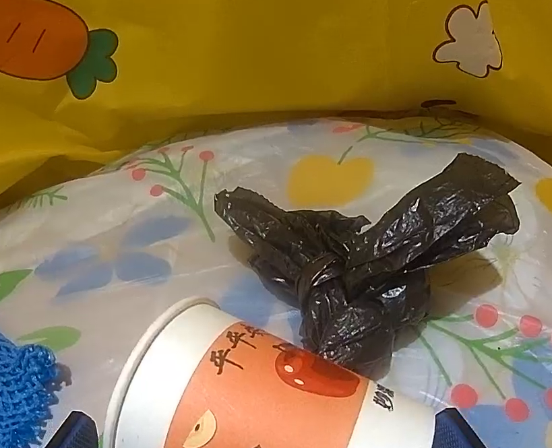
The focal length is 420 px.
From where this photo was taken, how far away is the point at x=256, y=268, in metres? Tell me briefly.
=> It's roughly 0.232 metres from the lens.
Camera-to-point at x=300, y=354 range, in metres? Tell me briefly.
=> About 0.110 metres.
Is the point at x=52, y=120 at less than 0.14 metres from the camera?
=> No.
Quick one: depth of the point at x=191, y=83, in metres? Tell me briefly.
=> That's 0.316 metres.
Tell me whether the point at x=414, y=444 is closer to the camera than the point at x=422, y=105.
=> Yes.
